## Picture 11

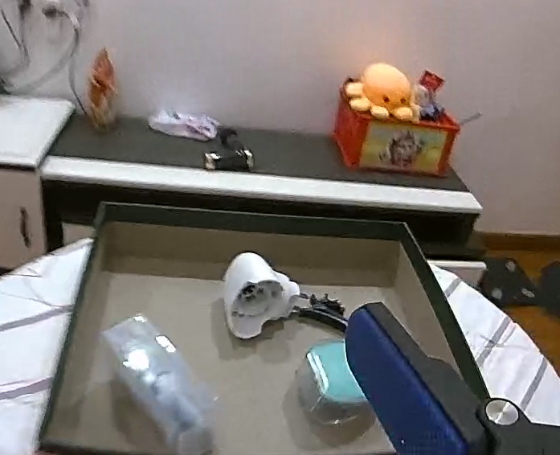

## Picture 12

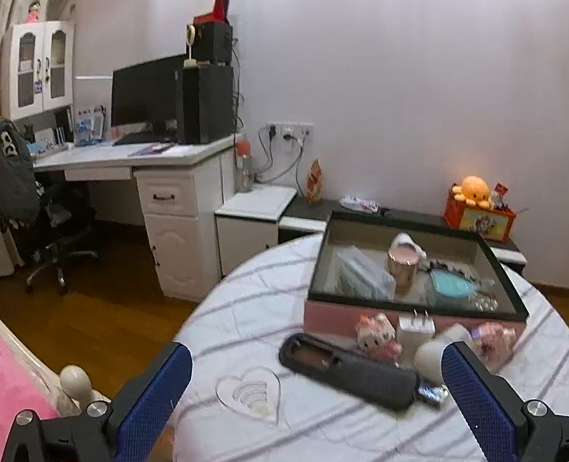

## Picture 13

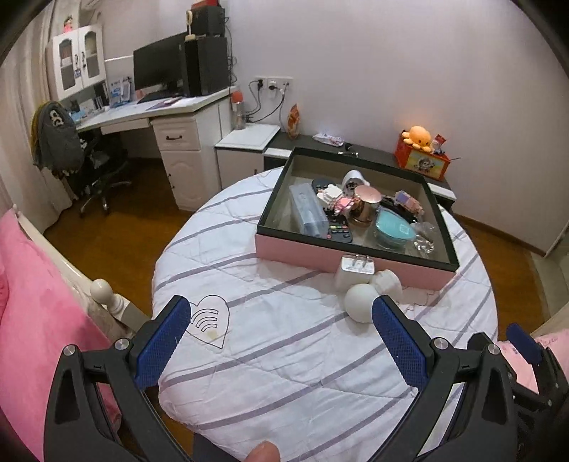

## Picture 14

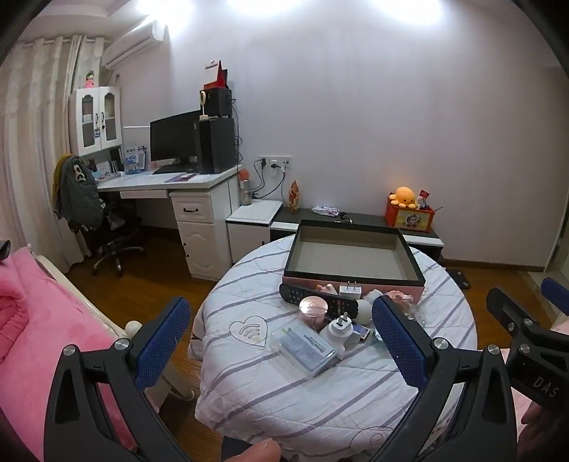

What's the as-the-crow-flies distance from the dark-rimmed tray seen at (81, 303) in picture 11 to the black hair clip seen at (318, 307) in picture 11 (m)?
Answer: They're about 0.190 m apart.
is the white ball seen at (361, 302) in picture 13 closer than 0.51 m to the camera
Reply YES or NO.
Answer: YES
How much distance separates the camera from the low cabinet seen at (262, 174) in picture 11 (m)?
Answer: Its depth is about 1.248 m.
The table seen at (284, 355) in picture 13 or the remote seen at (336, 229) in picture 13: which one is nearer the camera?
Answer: The table is in front.
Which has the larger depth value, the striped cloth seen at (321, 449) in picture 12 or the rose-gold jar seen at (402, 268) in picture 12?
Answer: Farther: the rose-gold jar
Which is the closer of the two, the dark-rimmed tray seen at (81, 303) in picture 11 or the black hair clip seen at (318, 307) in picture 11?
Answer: The dark-rimmed tray is nearer.
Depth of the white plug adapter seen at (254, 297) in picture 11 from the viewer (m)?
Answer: 0.387 m or so.
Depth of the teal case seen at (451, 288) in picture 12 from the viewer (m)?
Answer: It's 0.356 m away.
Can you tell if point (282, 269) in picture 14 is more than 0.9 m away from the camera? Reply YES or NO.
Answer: NO
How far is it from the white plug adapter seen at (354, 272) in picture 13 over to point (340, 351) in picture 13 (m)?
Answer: I'd say 0.090 m.
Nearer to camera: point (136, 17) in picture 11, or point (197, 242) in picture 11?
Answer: Point (197, 242) in picture 11.
